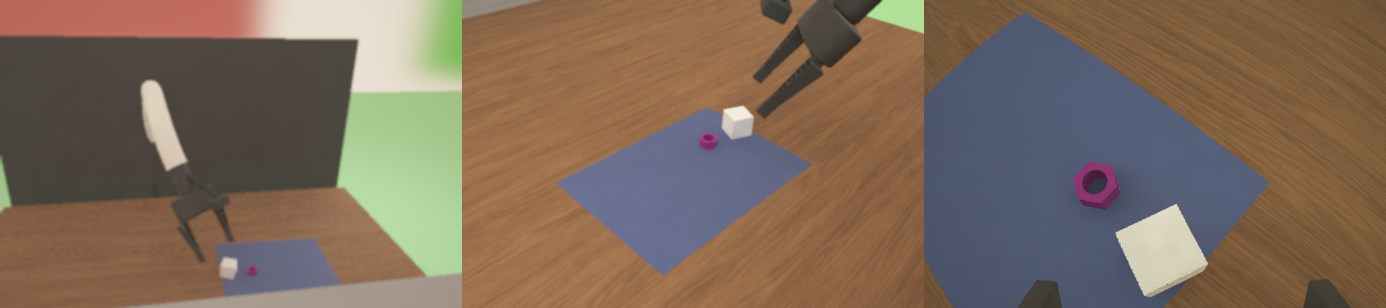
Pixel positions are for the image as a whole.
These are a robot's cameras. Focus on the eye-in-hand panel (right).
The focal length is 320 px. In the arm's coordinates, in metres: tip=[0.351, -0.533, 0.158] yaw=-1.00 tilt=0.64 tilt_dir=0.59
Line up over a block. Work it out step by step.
Block: at (1162, 251)
Going straight down, the gripper lands at: (1182, 304)
Offset right in the picture ≈ -0.010 m
Offset up in the picture ≈ 0.027 m
Picture right, in the arm's axes = (cos(yaw), sin(yaw)) = (cos(-1.00), sin(-1.00)) = (0.540, -0.841)
Picture up, in the arm's axes = (-sin(yaw), cos(yaw)) = (0.841, 0.540)
Move = offset right × picture right + offset up × picture up = -0.010 × (0.540, -0.841) + 0.027 × (0.841, 0.540) = (0.017, 0.023) m
Goal = tip + move = (0.351, -0.533) + (0.017, 0.023) = (0.368, -0.510) m
Distance to move = √(0.017² + 0.023²) = 0.029 m
Lined up to begin with (within 0.02 m)? 0.029 ≥ 0.02, so no
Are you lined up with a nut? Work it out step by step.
Nut: at (1090, 176)
Going straight down, the gripper lands at: (1182, 304)
Offset right in the picture ≈ -0.059 m
Offset up in the picture ≈ 0.078 m
Picture right, in the arm's axes = (cos(yaw), sin(yaw)) = (cos(-1.00), sin(-1.00)) = (0.540, -0.841)
Picture up, in the arm's axes = (-sin(yaw), cos(yaw)) = (0.841, 0.540)
Move = offset right × picture right + offset up × picture up = -0.059 × (0.540, -0.841) + 0.078 × (0.841, 0.540) = (0.034, 0.092) m
Goal = tip + move = (0.351, -0.533) + (0.034, 0.092) = (0.385, -0.441) m
Distance to move = √(0.034² + 0.092²) = 0.098 m
Lined up (within 0.02 m)? 0.098 ≥ 0.02, so no
